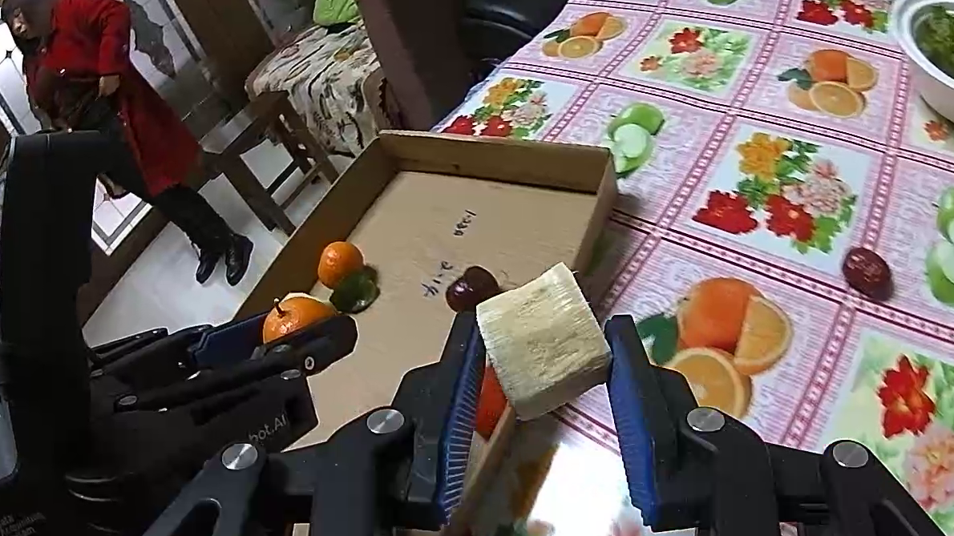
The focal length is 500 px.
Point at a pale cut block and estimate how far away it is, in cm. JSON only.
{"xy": [547, 348], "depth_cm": 11.3}
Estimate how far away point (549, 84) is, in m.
0.443
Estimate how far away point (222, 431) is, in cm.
10.3
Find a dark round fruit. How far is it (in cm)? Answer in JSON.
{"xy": [868, 272], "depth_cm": 21.3}
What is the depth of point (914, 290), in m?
0.209
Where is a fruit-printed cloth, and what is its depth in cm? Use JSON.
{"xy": [738, 74], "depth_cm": 37.8}
